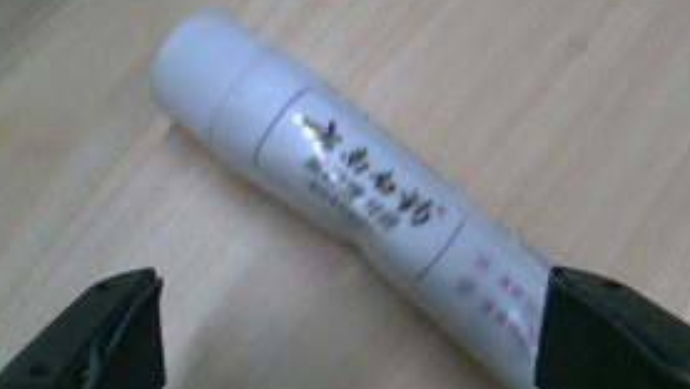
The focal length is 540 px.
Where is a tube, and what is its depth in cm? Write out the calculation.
Location: (242, 98)
Edge pixels: (369, 258), (435, 177)
Apparent size = √((435 - 369)² + (258 - 177)²) = 104 px
Real size ≈ 2.3 cm
Depth = focal length × real size / apparent size = 540 × 2.3 / 104 = 11.9 cm
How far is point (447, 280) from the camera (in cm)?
11.3
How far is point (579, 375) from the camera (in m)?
0.082
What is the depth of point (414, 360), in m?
0.138
